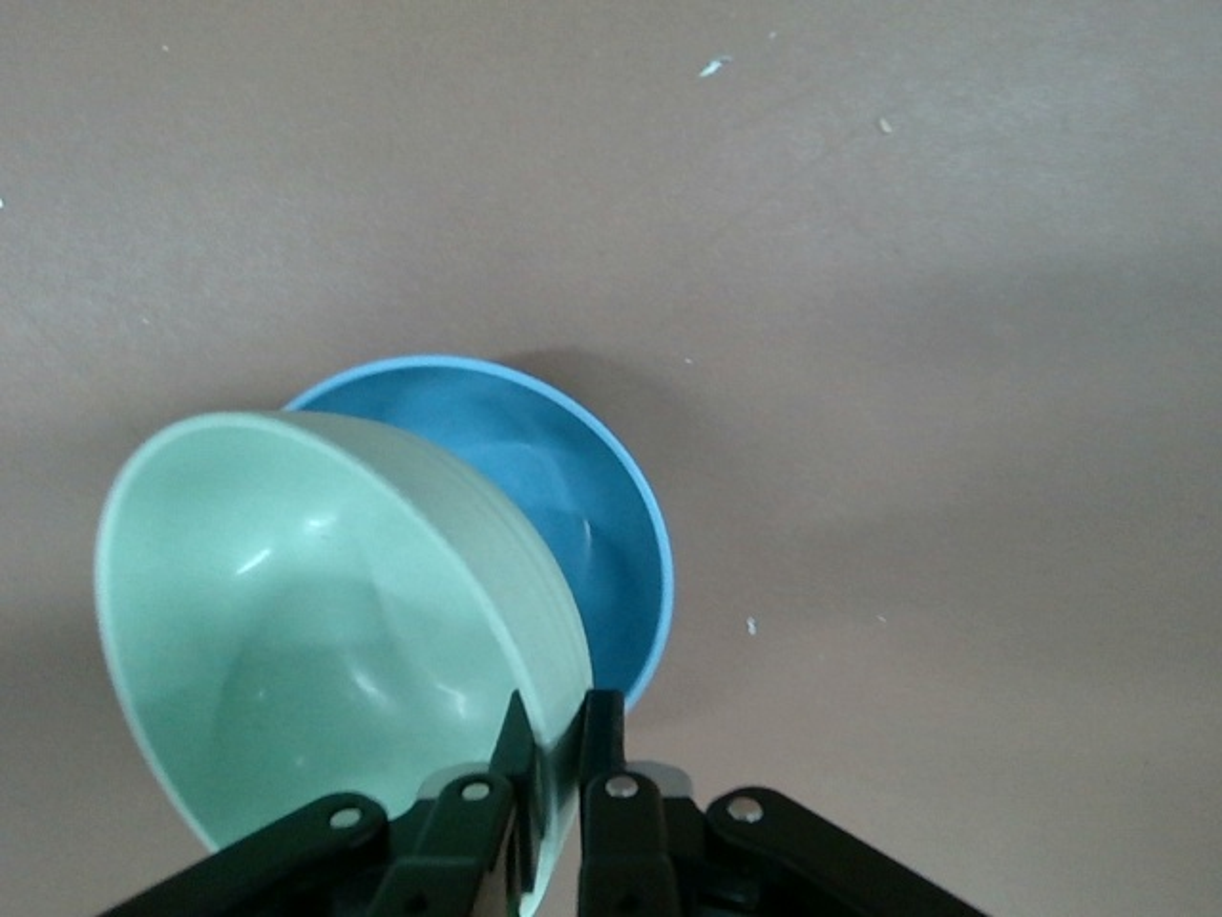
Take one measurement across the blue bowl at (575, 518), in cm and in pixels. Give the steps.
Actual span ~ 11.2 cm
Edges: (386, 362), (671, 619)
Span in pixels = sqrt((671 - 386)**2 + (619 - 362)**2) = 384 px
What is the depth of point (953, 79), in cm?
22.3
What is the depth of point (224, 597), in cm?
18.3
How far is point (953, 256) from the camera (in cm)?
23.5
